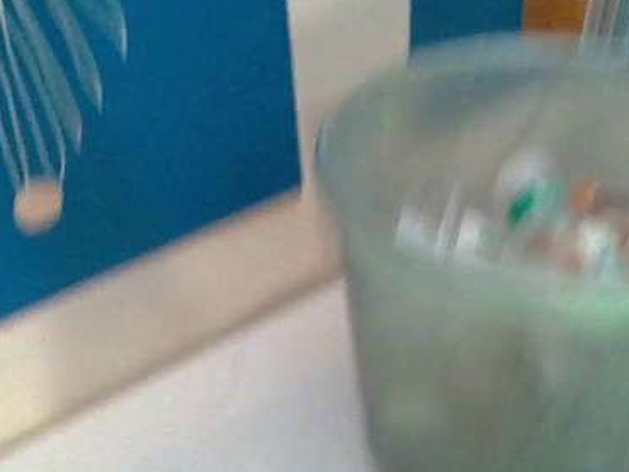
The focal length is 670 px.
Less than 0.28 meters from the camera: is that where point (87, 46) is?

no

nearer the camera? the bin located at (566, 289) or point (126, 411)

bin located at (566, 289)

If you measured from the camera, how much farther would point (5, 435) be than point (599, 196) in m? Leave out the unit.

0.113

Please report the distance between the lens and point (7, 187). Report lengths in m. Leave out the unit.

0.465

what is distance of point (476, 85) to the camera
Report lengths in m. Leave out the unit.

0.494

